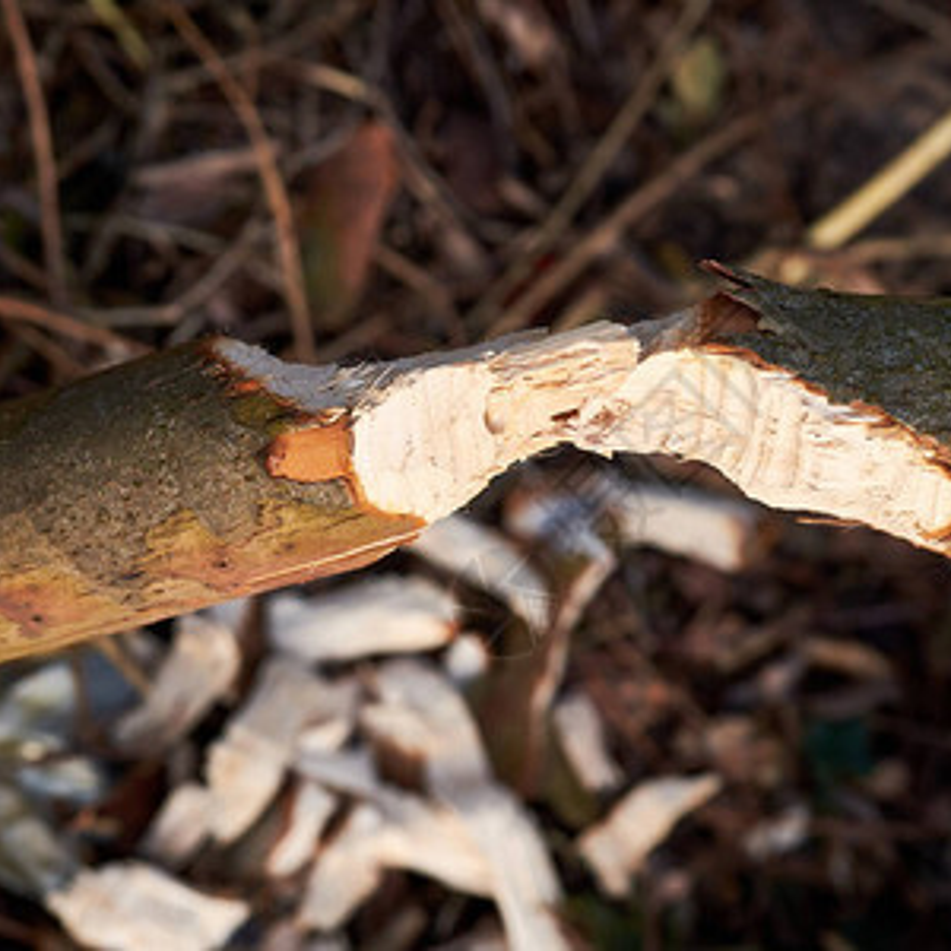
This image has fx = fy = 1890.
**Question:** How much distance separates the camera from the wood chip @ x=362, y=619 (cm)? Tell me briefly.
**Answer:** Maybe 61.8 centimeters.

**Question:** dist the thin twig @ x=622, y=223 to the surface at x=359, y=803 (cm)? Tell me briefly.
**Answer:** About 23.2 centimeters, straight-line.

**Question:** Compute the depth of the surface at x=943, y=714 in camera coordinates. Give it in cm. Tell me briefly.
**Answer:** 69.6 centimeters.

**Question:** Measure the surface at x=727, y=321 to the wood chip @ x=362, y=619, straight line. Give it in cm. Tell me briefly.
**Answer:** It's about 22.9 centimeters.

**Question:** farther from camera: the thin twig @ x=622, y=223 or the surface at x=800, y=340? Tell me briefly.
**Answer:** Probably the thin twig @ x=622, y=223.

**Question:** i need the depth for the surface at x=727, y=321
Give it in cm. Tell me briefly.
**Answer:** Maybe 43.5 centimeters.

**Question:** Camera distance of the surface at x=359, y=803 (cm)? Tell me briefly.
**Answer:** That's 61.1 centimeters.

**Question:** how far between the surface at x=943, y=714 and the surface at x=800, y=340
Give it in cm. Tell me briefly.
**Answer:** 29.9 centimeters

